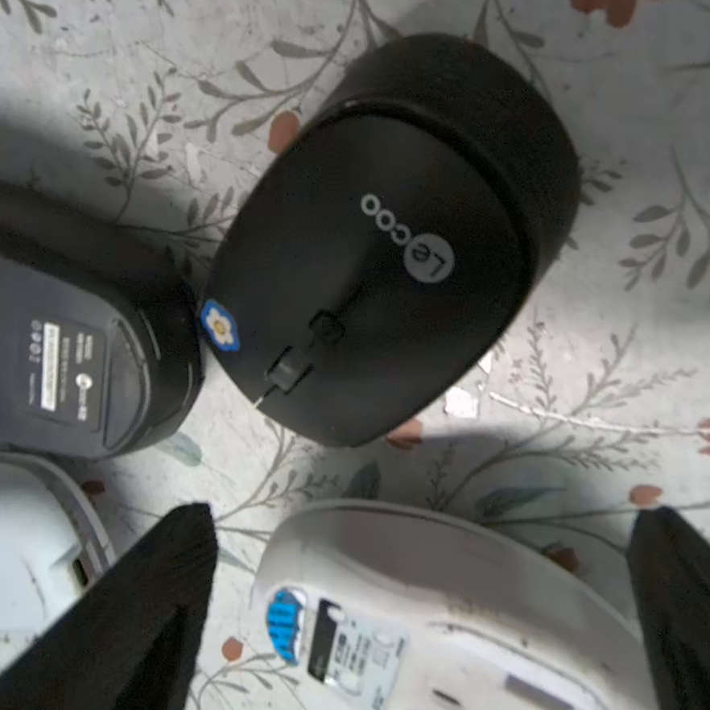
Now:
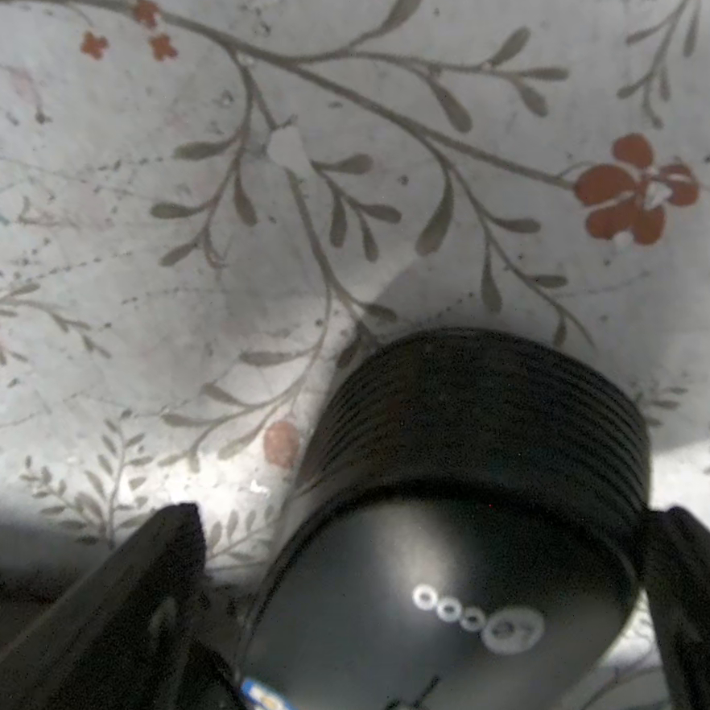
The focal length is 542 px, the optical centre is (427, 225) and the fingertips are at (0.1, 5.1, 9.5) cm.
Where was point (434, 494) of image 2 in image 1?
[400, 118]
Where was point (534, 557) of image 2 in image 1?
[464, 200]
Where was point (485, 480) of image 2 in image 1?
[444, 123]
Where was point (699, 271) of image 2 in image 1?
[654, 64]
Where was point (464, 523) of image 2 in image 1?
[417, 148]
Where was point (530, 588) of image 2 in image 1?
[452, 226]
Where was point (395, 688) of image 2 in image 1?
[324, 297]
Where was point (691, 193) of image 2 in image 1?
out of view
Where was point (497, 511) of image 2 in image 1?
[446, 147]
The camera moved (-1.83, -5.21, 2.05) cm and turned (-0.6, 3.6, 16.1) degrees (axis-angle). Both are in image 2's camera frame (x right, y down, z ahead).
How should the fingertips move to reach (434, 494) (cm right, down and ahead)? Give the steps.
Same point in image 1: (400, 118)
Lens distortion: small
Corrected for the turn = (400, 118) rotated by (0.6, -3.6, -16.1) degrees = (336, 128)
Disparity in y = 128 - 494 = -366 px
Pixels from centre = 128 - 225 = -97 px
Depth = (focal length × move down - pixels from centre × move ahead) / disparity = (542 × (-5.21) - (-97) × 2.05) / (-366) = (-2823.82 - (-198.85)) / (-366) = -2624.97 / (-366) = 7.2 cm
Right of the camera ≈ 0.1 cm
Down from the camera ≈ 3.3 cm
From the fingertips = (right, down, depth) - fingertips = (0.1, 3.3, 7.2) - (0.1, 5.1, 9.5) = (0.0, -1.8, -2.3) cm
Between the fingers? no
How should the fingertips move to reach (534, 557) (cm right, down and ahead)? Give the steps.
Same point in image 1: (464, 200)
Lens distortion: small
Corrected for the turn = (464, 200) rotated by (0.6, -3.6, -16.1) degrees = (421, 190)
Disparity in y = 190 - 557 = -367 px
Pixels from centre = 190 - 225 = -35 px
Depth = (focal length × move down - pixels from centre × move ahead) / disparity = (542 × (-5.21) - (-35) × 2.05) / (-367) = (-2823.82 - (-71.75)) / (-367) = -2752.07 / (-367) = 7.5 cm
Right of the camera ≈ 1.5 cm
Down from the camera ≈ 4.3 cm
From the fingertips = (right, down, depth) - fingertips = (1.5, 4.3, 7.5) - (0.1, 5.1, 9.5) = (1.4, -0.8, -2.0) cm
Between the fingers? maybe
